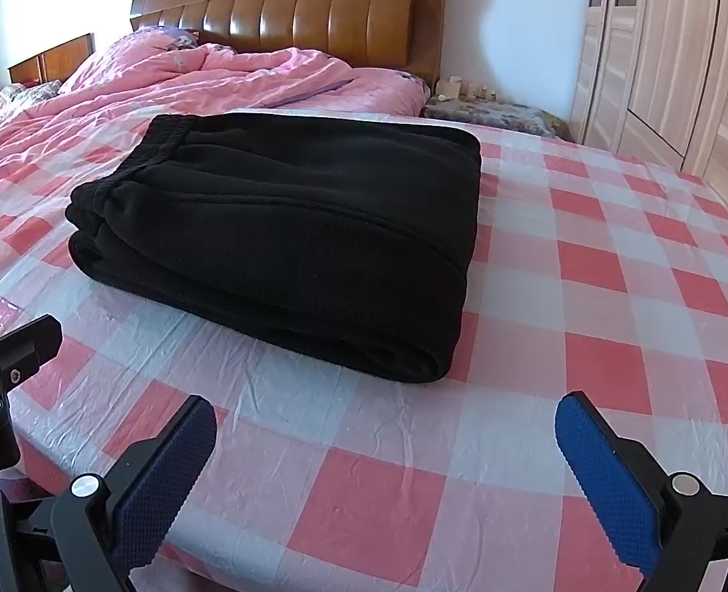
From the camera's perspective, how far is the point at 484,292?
274 mm

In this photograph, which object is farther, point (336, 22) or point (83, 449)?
point (336, 22)

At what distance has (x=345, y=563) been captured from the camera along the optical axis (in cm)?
14.5

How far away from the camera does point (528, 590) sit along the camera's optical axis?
0.127m

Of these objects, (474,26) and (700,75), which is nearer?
(700,75)

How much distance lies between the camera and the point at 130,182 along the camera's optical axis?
25.9 centimetres

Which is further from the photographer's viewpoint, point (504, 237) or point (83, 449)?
point (504, 237)

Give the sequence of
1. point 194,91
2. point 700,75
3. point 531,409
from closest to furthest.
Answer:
point 531,409, point 700,75, point 194,91

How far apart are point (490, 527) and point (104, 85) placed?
1557 mm

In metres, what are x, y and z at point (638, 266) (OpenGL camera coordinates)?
(0.236, 0.024, -0.295)

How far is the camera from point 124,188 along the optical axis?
254 mm

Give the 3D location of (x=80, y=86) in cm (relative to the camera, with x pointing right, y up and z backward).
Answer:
(-122.6, 86.9, -126.4)

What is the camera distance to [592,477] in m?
0.085

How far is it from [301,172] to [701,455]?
1.091 feet

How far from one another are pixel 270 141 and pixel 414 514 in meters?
0.317

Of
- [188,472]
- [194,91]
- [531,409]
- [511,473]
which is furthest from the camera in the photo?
[194,91]

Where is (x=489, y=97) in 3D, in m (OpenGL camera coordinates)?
(0.558, 0.896, -1.634)

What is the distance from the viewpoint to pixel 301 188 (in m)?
0.248

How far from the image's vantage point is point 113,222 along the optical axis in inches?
9.71

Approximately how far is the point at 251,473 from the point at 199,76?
4.693 feet

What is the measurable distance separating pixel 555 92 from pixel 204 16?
5.799ft

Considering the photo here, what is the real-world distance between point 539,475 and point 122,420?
8.87 inches

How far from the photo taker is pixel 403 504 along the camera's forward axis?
168mm
